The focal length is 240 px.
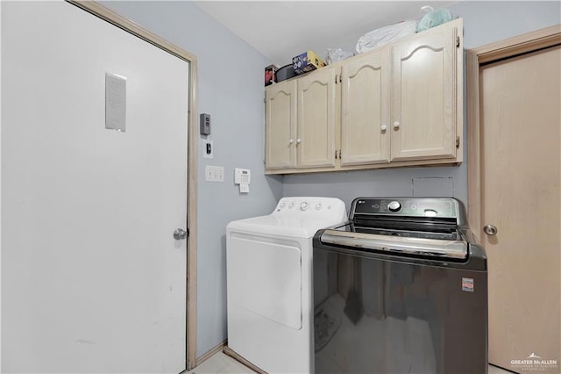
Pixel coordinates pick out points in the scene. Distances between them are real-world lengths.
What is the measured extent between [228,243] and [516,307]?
6.34 feet

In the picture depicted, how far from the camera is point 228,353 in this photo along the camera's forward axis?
5.68 ft

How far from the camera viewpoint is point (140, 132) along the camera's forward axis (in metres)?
1.34

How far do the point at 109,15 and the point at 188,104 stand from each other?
0.55 meters

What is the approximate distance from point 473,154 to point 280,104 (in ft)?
4.82

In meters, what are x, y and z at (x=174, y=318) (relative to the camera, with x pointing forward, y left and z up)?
(1.51, 0.67, -0.83)

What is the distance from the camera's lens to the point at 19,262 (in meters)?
0.97

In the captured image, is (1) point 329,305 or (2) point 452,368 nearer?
(2) point 452,368

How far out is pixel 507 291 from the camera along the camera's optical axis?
5.08 feet

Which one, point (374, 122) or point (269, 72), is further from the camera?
point (269, 72)

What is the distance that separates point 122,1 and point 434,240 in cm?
194

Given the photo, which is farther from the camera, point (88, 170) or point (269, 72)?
point (269, 72)

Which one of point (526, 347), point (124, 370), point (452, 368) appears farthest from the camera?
point (526, 347)

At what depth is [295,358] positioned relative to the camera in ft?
4.55

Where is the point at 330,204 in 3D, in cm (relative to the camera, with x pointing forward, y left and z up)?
(180, -37, -14)

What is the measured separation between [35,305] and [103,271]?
0.25 m

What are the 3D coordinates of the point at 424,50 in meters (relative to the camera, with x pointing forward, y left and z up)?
(1.45, -0.88, 0.83)

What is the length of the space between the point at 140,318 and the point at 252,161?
133cm

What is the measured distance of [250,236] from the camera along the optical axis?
159 centimetres

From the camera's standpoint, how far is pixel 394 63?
1544mm

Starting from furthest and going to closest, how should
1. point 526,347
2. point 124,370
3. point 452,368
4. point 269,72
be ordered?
point 269,72
point 526,347
point 124,370
point 452,368

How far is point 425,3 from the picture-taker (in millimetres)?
1610

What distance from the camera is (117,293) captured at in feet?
4.11
